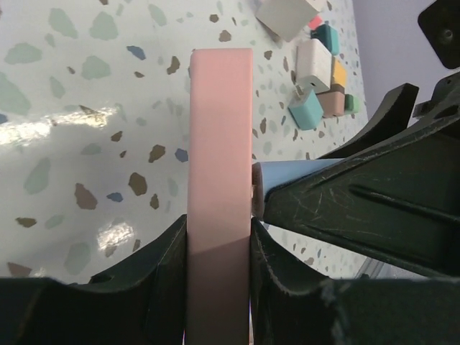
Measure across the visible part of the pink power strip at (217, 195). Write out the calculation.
Physical size ≈ 2.6 cm
Edge pixels: (187, 195), (250, 197)
Size in the image = √((250 - 187)² + (197 - 195)²) = 63 px
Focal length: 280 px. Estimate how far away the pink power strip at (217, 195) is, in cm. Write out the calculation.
Distance = focal length × physical size / size in the image = 280 × 2.6 / 63 = 11.6 cm
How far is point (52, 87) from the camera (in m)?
0.179
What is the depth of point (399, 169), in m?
0.113
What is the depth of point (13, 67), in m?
0.164
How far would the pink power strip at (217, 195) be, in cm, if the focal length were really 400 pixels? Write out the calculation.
Distance = focal length × physical size / size in the image = 400 × 2.6 / 63 = 16.5 cm
